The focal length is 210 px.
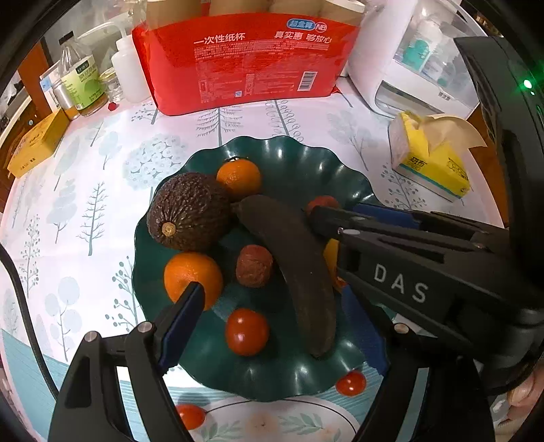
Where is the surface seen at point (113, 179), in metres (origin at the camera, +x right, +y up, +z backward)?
(-0.194, 0.063, -0.198)

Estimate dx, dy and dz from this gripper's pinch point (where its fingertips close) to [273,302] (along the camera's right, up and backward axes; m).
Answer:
(0.002, -0.025, -0.036)

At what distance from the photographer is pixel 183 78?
181mm

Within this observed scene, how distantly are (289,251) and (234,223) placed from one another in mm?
56

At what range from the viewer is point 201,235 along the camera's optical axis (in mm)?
135

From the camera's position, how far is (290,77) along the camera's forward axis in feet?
0.750

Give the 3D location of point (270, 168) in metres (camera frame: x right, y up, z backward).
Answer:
(0.000, 0.062, -0.205)

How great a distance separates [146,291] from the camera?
0.141 meters

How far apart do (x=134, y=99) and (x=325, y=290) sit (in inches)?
15.57

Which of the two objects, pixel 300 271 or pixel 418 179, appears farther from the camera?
pixel 418 179

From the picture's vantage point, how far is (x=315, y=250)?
151mm

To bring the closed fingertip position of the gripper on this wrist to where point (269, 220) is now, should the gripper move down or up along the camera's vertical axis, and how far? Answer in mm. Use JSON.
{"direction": "up", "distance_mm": 42}

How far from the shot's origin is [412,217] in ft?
0.385

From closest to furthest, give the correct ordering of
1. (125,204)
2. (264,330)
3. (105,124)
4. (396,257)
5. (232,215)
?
(396,257) < (264,330) < (232,215) < (125,204) < (105,124)

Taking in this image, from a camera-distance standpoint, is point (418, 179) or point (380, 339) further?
point (418, 179)

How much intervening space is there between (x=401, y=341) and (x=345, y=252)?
0.045m

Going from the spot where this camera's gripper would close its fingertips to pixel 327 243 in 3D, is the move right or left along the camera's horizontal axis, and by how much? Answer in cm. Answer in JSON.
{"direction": "right", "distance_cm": 4.6}

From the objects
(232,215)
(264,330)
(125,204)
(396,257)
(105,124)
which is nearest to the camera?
(396,257)

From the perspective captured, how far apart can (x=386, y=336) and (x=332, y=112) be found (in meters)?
0.307

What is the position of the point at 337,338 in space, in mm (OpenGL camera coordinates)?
(57, -92, -156)

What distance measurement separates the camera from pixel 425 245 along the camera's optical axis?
0.180ft

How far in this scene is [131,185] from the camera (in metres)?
0.198

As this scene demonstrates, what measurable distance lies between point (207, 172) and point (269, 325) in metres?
0.147

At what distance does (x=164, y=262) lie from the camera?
0.519ft

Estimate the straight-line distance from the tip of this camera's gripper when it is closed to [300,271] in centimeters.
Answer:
2.6

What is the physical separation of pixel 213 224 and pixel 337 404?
0.198 m
